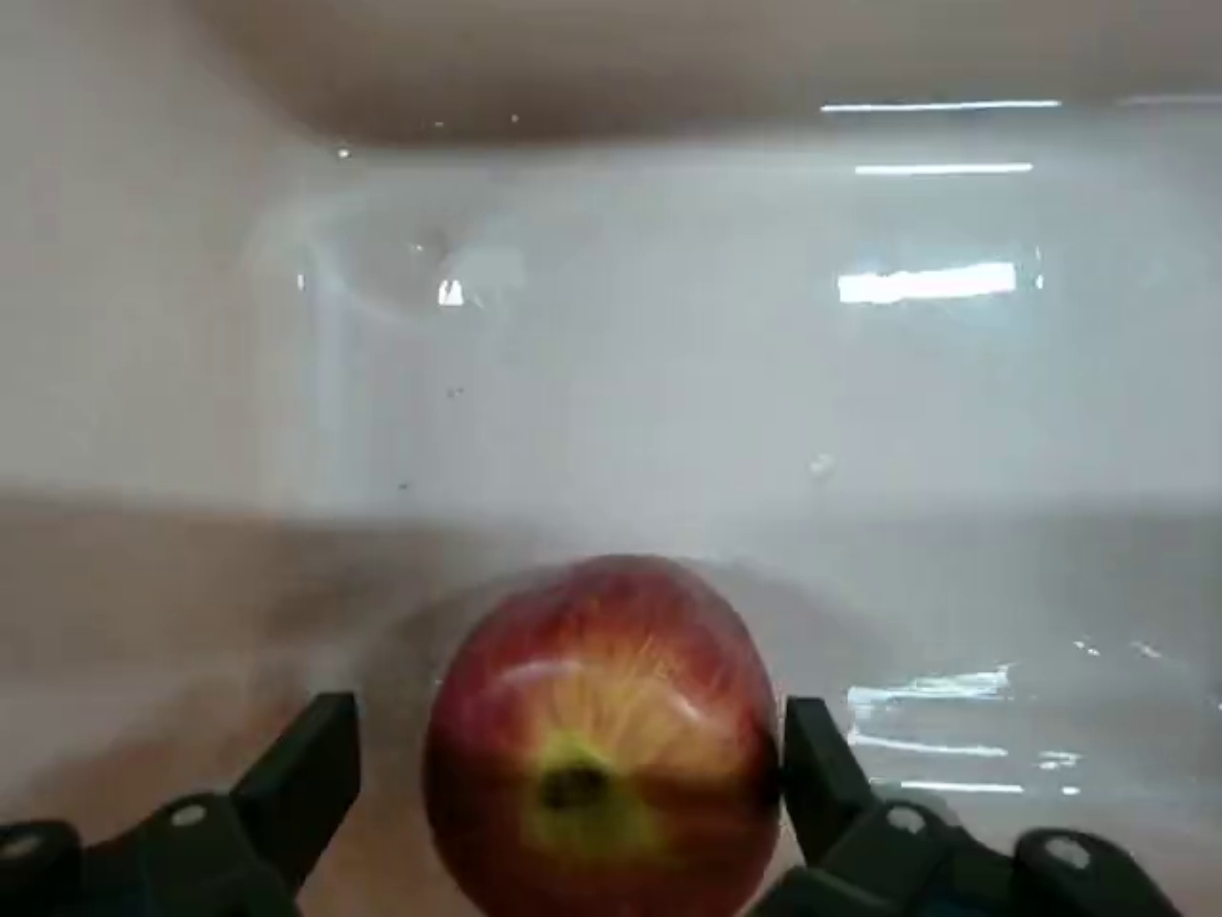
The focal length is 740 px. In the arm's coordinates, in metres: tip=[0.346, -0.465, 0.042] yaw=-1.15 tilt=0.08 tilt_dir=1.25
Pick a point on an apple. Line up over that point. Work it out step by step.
Apple: at (602, 736)
Going straight down, the gripper lands at: (575, 709)
Error right in the image ≈ 0.008 m
Error up in the image ≈ 0.005 m (measured parallel to the ground, though from here the point appears below the landing spot)
Image right, in the arm's axes = (cos(yaw), sin(yaw)) = (cos(-1.15), sin(-1.15)) = (0.408, -0.913)
Image up, in the arm's axes = (-sin(yaw), cos(yaw)) = (0.913, 0.408)
Move = error right · image right + error up · image up = 0.008 · (0.408, -0.913) + 0.005 · (0.913, 0.408) = (0.008, -0.005) m
Target = tip + move = (0.346, -0.465) + (0.008, -0.005) = (0.354, -0.470) m
Distance to move = √(0.008² + (-0.005)²) = 0.009 m
Lined up before the move (within 0.02 m)? 0.009 < 0.02, so yes
